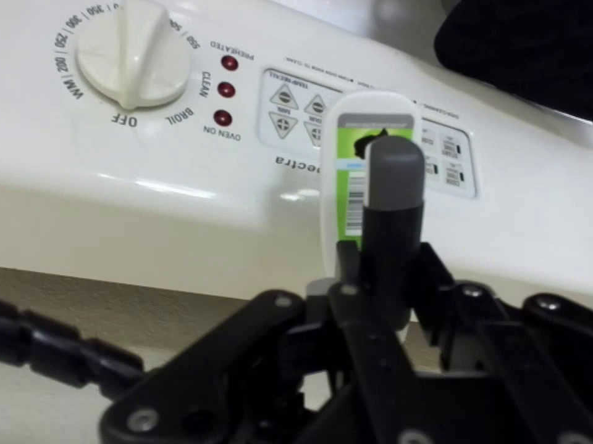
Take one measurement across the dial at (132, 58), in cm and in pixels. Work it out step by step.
True span ≈ 4.7 cm
Edges: (91, 83), (177, 33)
Span in the image = √((177 - 91)² + (83 - 33)²) = 99 px
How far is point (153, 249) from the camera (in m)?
0.224
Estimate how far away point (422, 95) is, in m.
0.300
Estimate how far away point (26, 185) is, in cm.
18.7
